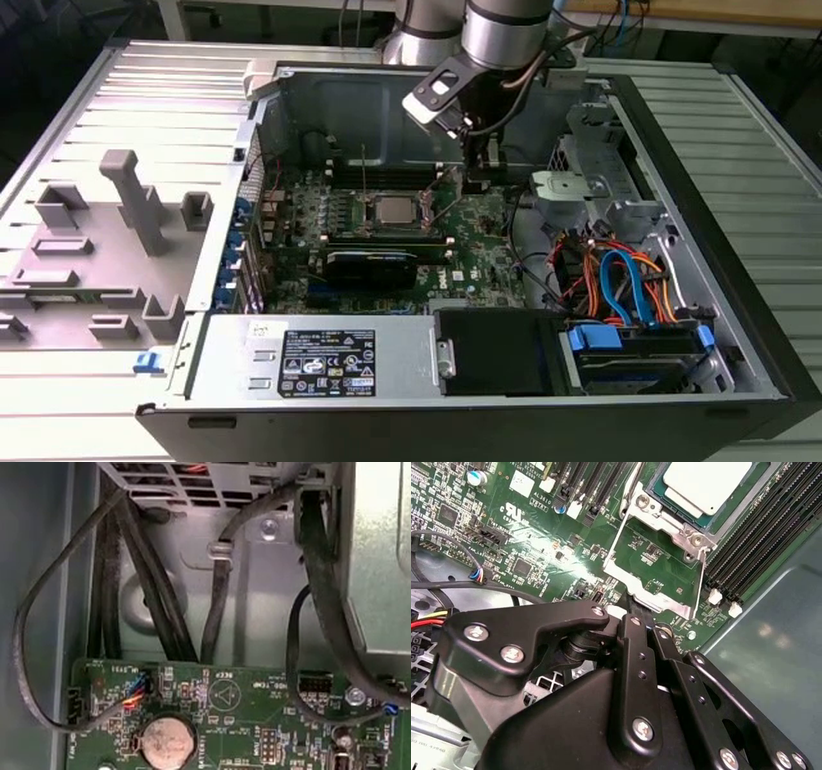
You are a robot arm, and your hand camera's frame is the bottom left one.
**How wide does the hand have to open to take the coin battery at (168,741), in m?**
0.021m.

